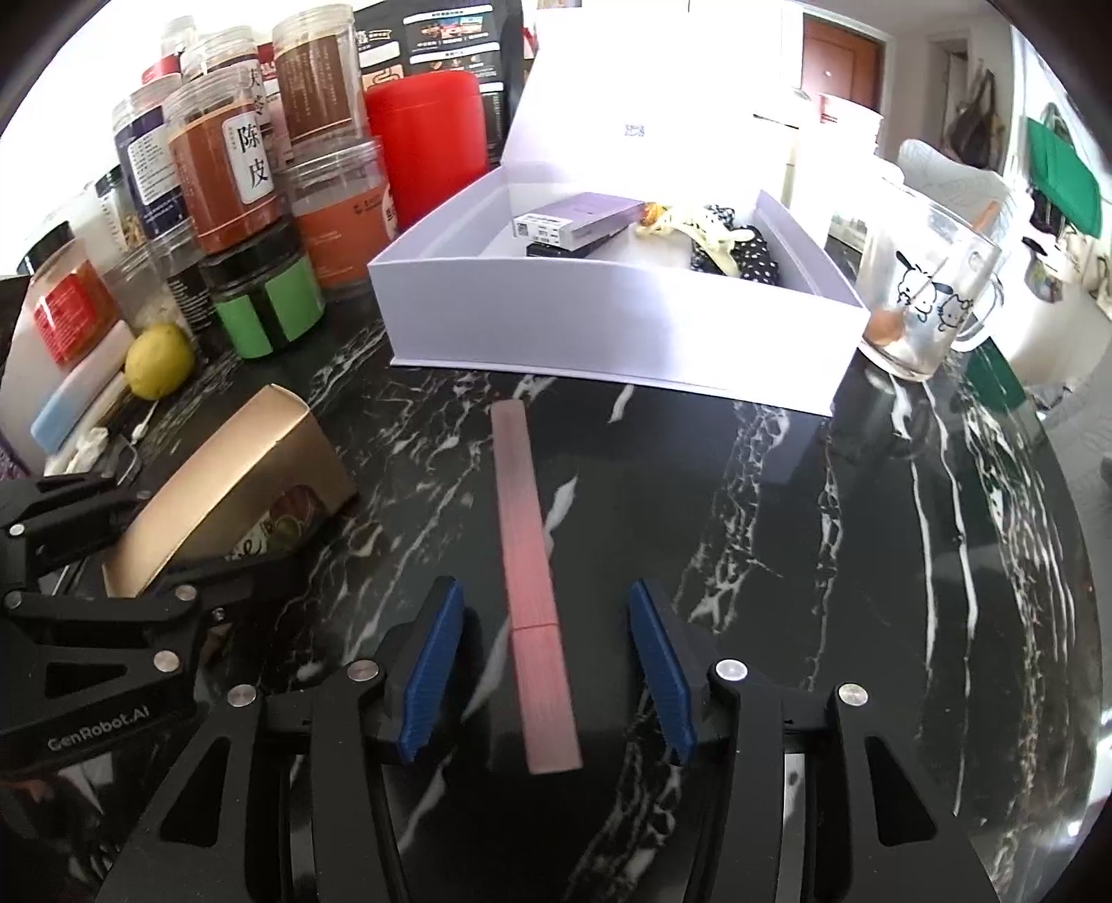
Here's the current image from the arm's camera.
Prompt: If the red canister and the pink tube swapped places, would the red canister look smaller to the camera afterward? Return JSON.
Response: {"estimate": "no"}

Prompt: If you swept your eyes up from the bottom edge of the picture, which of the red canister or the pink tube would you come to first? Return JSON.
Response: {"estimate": "the pink tube"}

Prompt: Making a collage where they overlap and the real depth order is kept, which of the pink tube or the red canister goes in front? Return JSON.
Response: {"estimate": "the pink tube"}

